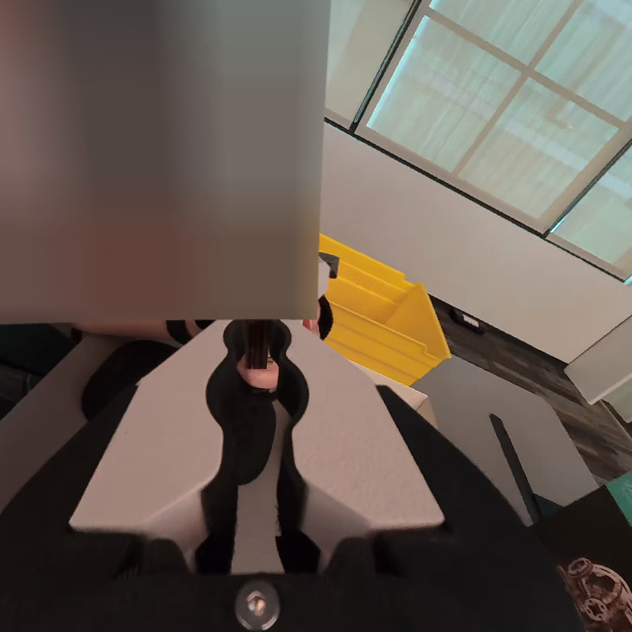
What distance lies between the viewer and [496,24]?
7.961ft

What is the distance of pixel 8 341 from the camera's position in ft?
1.41

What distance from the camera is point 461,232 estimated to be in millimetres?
2931

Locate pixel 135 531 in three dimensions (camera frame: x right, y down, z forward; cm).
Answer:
(-3.0, 3.6, 5.6)

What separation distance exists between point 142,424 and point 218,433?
18mm

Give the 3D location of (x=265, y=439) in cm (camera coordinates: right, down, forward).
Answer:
(-5.3, 12.5, 36.4)

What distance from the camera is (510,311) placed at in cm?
321.5

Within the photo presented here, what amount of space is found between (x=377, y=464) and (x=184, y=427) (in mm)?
41

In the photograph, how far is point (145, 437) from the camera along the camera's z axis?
0.242 ft

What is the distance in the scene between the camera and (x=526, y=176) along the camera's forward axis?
2.81m

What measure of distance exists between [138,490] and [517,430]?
714 mm

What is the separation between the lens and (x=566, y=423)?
2630 millimetres

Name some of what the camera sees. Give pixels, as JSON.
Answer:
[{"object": "yellow bin", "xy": [383, 322]}]

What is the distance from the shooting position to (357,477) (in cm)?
7.1
